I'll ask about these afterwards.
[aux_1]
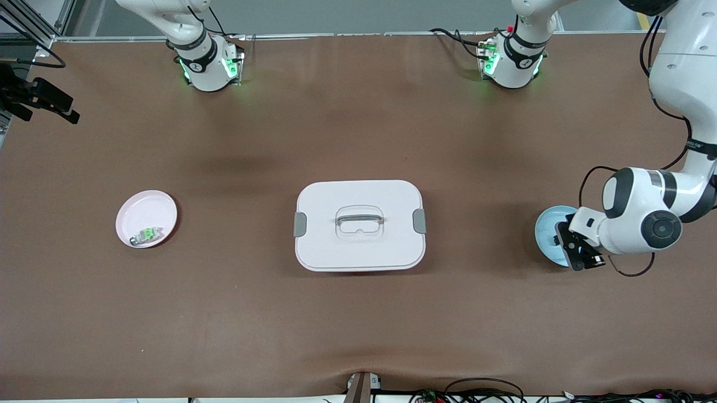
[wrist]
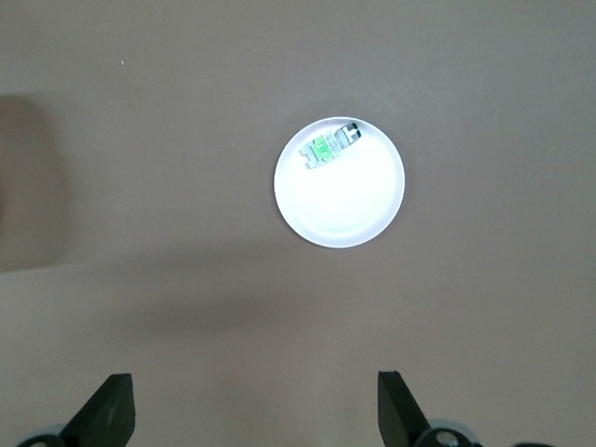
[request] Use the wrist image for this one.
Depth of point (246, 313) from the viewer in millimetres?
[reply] 630 mm
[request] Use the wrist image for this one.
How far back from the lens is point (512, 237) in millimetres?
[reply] 619 mm
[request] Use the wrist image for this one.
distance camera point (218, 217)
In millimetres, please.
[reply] 610 mm
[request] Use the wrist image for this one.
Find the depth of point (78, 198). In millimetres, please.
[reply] 604 mm
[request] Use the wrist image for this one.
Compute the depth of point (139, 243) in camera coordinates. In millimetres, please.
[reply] 614 mm
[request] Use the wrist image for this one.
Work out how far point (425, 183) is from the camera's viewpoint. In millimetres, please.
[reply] 607 mm
